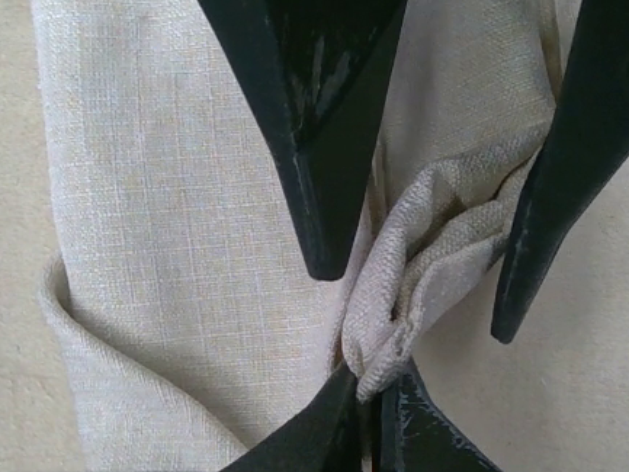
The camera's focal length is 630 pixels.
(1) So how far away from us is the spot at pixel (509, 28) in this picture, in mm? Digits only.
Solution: 172
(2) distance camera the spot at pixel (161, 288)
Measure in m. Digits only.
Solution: 0.198
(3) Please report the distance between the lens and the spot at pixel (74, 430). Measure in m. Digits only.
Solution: 0.203
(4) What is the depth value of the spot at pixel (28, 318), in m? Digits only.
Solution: 0.210
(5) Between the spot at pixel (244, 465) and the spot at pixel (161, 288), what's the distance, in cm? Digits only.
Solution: 11.8
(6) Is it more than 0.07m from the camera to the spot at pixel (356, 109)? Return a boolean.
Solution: True
